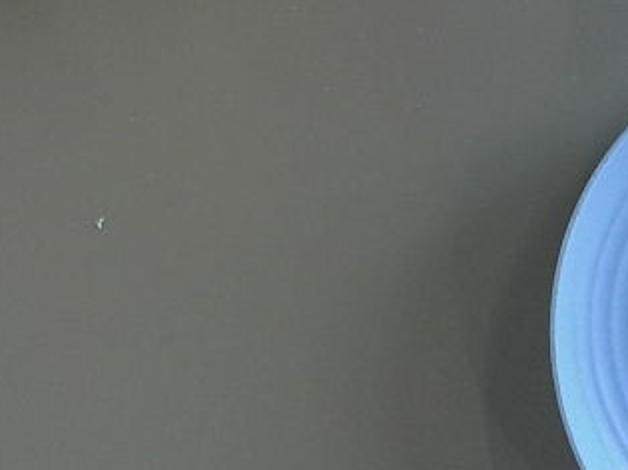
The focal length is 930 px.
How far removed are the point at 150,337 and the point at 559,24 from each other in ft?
0.674

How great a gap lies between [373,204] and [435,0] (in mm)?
86

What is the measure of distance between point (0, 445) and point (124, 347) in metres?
0.061

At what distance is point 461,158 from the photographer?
369mm

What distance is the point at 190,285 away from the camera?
370mm

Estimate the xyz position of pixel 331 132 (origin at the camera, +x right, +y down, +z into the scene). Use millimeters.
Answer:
(7, -41, 369)

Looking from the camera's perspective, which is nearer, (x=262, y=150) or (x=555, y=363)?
(x=555, y=363)

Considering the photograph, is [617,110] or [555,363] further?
[617,110]

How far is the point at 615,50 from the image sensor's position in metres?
0.368

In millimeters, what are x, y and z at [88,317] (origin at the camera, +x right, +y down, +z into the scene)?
(-89, 32, 371)

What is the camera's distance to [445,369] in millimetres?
371

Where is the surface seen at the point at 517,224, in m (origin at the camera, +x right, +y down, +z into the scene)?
(0.081, -0.004, 0.370)

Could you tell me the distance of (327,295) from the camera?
0.370 m

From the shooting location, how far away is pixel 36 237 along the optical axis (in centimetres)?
37.0

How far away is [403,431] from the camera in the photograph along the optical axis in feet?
1.219

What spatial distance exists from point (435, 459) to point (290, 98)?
153mm

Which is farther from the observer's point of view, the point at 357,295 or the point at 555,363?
the point at 357,295

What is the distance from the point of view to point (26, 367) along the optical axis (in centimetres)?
37.2

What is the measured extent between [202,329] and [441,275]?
9.7 centimetres

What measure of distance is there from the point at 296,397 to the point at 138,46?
0.501 feet

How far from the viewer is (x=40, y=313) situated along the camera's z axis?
0.371m
